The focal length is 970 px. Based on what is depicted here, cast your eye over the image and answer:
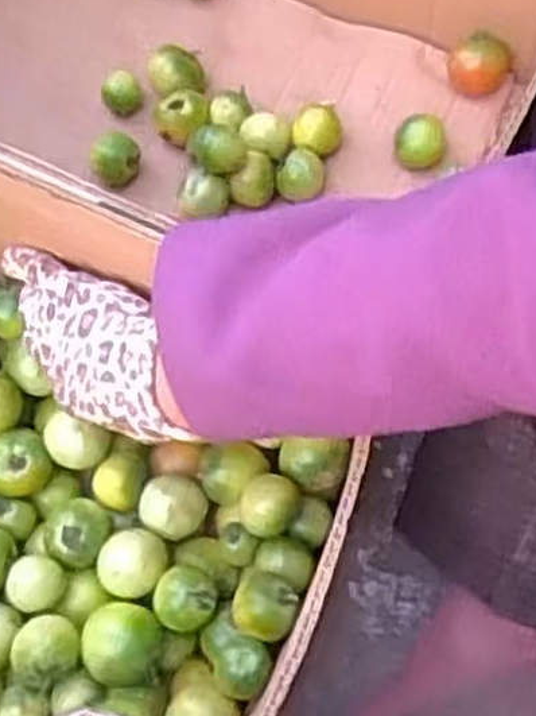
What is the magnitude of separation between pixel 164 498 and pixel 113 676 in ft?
0.322

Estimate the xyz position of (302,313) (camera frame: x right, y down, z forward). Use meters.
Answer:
(0.013, -0.017, 0.372)

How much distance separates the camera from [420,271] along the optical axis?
0.332 m

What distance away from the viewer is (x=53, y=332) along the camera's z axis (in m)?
0.538

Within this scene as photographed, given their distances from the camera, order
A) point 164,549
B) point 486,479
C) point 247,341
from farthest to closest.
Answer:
1. point 164,549
2. point 486,479
3. point 247,341

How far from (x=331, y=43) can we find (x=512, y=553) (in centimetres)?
43.0

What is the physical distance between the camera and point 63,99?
0.738m

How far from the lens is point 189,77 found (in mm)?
733

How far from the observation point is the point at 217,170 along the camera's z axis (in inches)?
27.23

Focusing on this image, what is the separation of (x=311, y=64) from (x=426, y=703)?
48.3cm

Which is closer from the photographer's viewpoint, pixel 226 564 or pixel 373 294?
pixel 373 294

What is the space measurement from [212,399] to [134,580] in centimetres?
17.0

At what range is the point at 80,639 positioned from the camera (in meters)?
0.544

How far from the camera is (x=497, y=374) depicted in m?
0.335

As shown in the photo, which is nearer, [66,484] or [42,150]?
[66,484]

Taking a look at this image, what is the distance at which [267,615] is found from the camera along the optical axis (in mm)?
520

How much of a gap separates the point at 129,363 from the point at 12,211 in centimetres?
12.2

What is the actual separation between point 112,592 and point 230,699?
0.088 metres

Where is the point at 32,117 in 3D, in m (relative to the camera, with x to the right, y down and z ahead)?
(-0.178, -0.182, 0.729)

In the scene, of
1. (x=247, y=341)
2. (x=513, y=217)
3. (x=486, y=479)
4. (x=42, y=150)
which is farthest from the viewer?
(x=42, y=150)

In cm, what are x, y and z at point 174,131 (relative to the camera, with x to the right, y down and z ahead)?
(-7.1, -17.2, 72.9)

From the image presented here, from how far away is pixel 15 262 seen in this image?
1.879 ft
